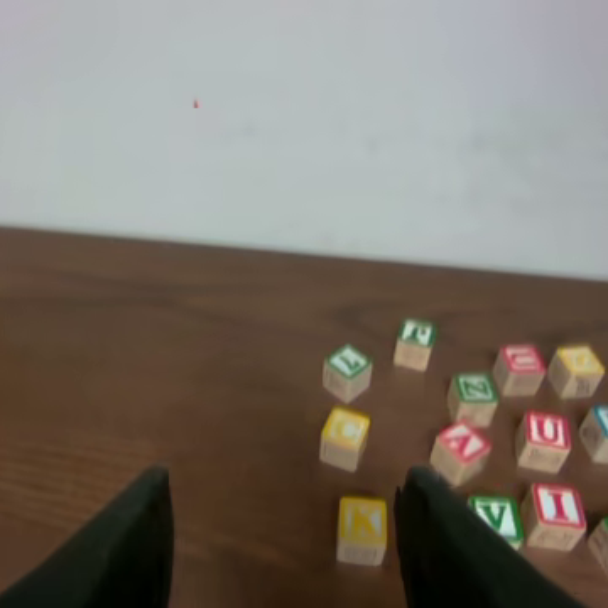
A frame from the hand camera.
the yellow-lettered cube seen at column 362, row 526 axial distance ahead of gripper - 182 millimeters
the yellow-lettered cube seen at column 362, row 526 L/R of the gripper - right
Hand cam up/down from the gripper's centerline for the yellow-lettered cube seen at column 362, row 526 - down
